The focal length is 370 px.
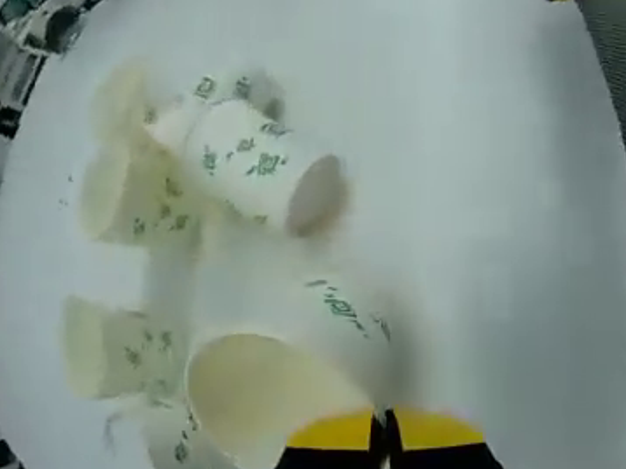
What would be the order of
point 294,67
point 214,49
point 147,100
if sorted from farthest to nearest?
point 214,49
point 294,67
point 147,100

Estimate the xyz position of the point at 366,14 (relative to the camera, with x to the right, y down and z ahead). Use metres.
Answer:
(0.036, -0.179, 0.261)

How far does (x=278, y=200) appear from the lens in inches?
7.53

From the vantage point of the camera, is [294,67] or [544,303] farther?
[294,67]

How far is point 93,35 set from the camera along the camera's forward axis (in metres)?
0.61

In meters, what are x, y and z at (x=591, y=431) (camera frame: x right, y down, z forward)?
(0.142, 0.107, 0.133)

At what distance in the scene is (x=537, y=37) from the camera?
0.19m

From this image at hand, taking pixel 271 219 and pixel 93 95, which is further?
pixel 93 95

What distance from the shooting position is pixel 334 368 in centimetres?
9.8

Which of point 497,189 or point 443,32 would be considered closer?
point 497,189

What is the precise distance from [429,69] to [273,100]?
4.83 inches

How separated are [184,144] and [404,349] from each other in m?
0.18

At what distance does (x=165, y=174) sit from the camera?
0.807 ft

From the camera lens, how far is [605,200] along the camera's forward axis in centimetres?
15.5

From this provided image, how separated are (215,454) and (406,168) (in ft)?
0.69

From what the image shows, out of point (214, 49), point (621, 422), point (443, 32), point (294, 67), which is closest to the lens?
point (621, 422)

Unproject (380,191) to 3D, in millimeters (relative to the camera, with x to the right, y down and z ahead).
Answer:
(40, -26, 220)

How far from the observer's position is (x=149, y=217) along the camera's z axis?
239 millimetres

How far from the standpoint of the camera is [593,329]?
14.6cm

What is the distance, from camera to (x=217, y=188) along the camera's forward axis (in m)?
0.21

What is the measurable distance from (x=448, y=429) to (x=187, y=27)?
474 mm

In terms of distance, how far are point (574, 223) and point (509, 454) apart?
13.3cm

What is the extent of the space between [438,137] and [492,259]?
0.268 ft
